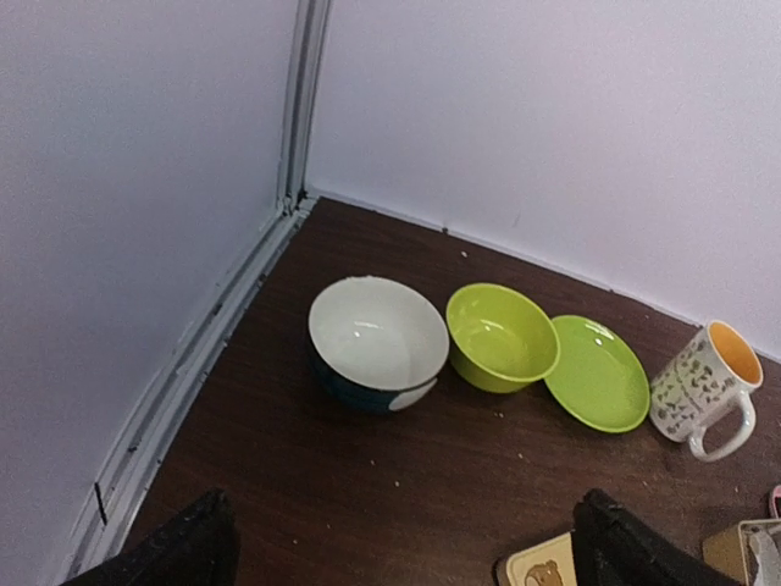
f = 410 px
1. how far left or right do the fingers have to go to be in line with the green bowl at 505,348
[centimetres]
That's 10.1 centimetres right.
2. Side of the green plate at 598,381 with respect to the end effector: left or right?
Right, no doubt.
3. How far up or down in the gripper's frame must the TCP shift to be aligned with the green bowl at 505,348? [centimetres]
Shift 11.8 centimetres down.
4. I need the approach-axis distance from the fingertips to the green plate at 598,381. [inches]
Still 10.9 inches.
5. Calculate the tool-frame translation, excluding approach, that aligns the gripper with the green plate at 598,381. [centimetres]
Move 21.2 centimetres right and 15.7 centimetres down.
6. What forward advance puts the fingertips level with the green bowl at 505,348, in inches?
It's 11.2 inches.
